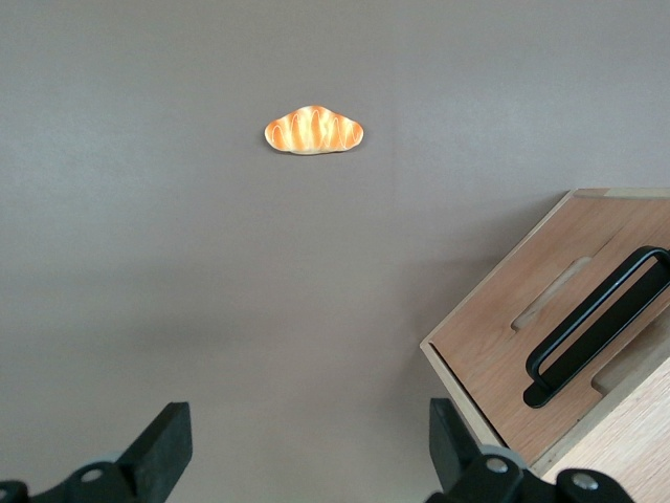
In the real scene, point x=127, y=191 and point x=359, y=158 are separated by 336 mm, point to point.
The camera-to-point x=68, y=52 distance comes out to 542 mm.
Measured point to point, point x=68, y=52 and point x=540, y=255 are 687 mm apart.
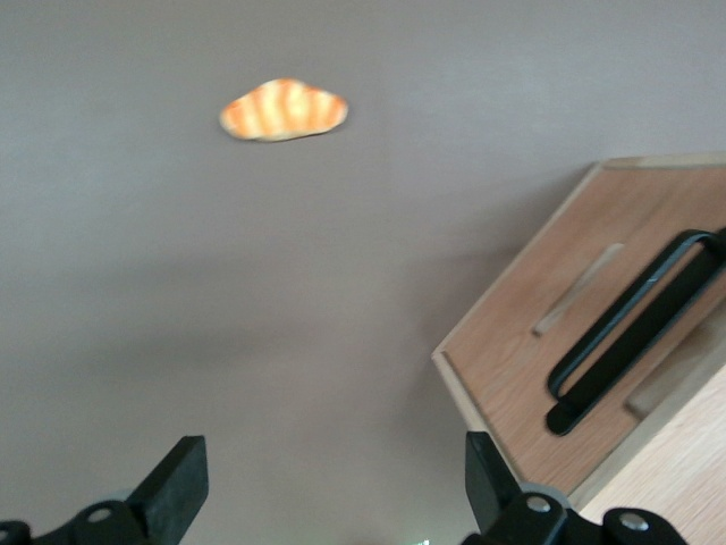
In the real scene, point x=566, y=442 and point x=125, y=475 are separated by 585 mm, point to point.
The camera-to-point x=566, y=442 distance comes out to 329 mm.
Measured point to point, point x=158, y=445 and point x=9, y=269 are 292 mm apart.
